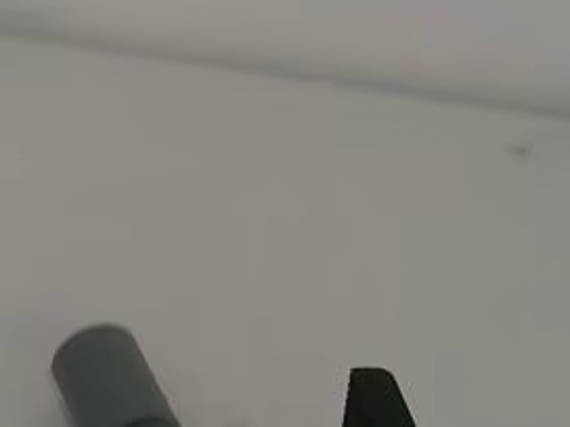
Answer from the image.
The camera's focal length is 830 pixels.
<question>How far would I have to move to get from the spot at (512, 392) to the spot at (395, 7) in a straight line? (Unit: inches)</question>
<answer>6.7 in.</answer>
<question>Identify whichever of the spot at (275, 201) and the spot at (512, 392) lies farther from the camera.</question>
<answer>The spot at (275, 201).</answer>
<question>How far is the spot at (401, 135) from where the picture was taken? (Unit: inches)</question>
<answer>15.4 in.</answer>
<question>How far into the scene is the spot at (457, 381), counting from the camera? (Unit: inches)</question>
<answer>11.6 in.</answer>
